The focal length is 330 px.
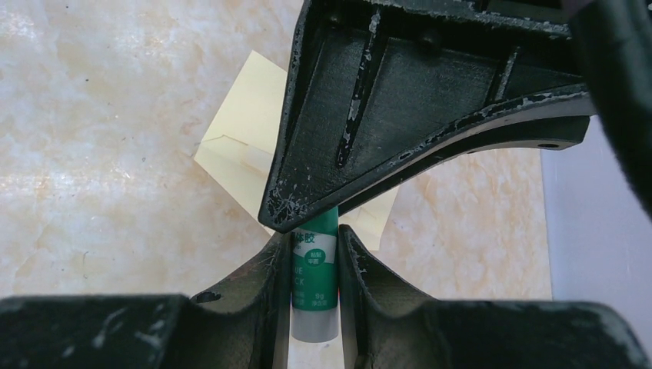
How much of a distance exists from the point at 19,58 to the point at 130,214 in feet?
0.470

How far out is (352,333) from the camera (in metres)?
0.092

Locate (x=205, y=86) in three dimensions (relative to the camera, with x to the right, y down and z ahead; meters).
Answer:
(-0.114, -0.095, 0.314)

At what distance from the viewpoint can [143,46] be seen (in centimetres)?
29.3

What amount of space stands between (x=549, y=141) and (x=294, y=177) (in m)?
0.099

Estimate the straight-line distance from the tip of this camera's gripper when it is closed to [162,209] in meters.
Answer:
0.197

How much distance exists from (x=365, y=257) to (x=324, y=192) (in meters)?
0.026

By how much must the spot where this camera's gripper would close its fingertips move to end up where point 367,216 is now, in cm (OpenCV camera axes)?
(5.1, 1.3, 23.1)

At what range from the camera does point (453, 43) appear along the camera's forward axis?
99mm

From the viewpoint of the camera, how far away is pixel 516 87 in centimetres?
9.4

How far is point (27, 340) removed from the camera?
0.031 metres

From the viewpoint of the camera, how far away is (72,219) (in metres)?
0.260

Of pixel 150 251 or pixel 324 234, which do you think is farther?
pixel 150 251

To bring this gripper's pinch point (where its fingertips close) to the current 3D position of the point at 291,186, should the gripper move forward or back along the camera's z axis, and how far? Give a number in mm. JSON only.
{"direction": "back", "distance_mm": 30}

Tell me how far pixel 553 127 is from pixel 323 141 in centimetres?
8.8

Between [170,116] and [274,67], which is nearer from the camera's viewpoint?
[170,116]

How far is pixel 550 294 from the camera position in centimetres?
52.2

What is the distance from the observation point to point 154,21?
298 millimetres

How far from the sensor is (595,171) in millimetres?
498

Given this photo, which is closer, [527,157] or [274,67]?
[274,67]

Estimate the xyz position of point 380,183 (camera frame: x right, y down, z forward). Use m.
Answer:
(0.023, -0.001, 0.137)

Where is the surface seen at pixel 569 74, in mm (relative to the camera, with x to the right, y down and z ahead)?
(68, -31, 92)

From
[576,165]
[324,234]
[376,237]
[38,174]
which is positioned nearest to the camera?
[324,234]

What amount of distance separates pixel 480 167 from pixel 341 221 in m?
0.240

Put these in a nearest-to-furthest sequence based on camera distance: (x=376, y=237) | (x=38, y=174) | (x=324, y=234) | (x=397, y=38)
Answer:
(x=397, y=38) < (x=324, y=234) < (x=38, y=174) < (x=376, y=237)

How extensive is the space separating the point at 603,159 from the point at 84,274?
25.79 inches

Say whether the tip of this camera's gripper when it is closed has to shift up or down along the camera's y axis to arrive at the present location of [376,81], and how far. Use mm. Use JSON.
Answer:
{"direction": "up", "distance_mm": 55}
